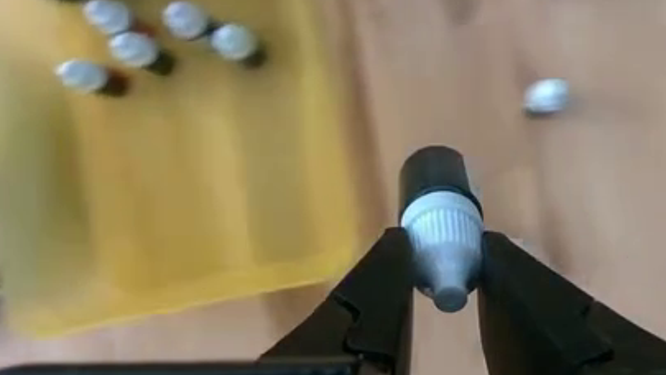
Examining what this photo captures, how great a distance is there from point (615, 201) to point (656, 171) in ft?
0.10

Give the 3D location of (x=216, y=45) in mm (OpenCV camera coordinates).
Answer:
(-64, -80, 306)

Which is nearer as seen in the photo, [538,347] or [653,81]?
[538,347]

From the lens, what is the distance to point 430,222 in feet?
0.33

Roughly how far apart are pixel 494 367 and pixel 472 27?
0.27 meters

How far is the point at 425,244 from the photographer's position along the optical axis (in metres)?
0.10

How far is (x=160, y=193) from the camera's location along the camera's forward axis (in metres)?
0.35

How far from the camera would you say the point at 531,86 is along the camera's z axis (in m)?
0.31

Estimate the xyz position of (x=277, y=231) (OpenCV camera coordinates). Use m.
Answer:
(-0.033, 0.027, 0.339)

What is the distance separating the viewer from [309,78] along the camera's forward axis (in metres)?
0.34

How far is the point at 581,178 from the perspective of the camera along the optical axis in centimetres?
30.1

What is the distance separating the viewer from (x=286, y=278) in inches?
13.26

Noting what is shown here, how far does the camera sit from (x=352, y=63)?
0.33m

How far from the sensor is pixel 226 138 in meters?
0.35

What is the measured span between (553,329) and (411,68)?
27.4cm

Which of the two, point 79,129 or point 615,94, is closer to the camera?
point 615,94

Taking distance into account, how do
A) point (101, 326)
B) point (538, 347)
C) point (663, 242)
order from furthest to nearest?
point (101, 326)
point (663, 242)
point (538, 347)

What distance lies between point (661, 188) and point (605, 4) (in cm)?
11.6

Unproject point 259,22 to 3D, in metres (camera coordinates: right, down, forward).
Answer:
(-0.046, -0.105, 0.342)

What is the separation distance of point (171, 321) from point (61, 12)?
212 mm

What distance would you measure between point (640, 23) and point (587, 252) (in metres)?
0.14

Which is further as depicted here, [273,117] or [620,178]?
[273,117]

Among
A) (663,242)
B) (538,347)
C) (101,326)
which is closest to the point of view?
(538,347)
